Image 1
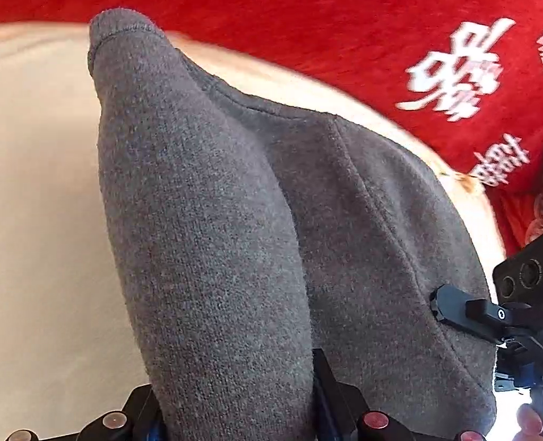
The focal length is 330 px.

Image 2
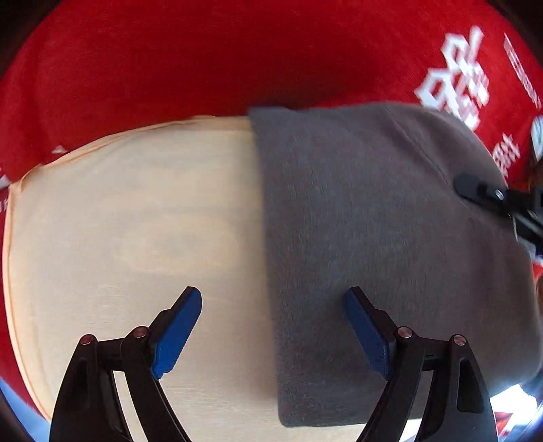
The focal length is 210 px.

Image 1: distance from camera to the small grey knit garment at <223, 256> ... 3.4 inches
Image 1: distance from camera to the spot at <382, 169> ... 7.3 inches
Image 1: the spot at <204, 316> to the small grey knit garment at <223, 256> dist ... 0.7 inches
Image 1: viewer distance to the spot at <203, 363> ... 3.0 inches
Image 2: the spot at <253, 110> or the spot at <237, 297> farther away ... The spot at <253, 110>
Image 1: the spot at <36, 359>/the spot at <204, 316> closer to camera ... The spot at <204, 316>
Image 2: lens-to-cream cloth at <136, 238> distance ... 7.2 inches
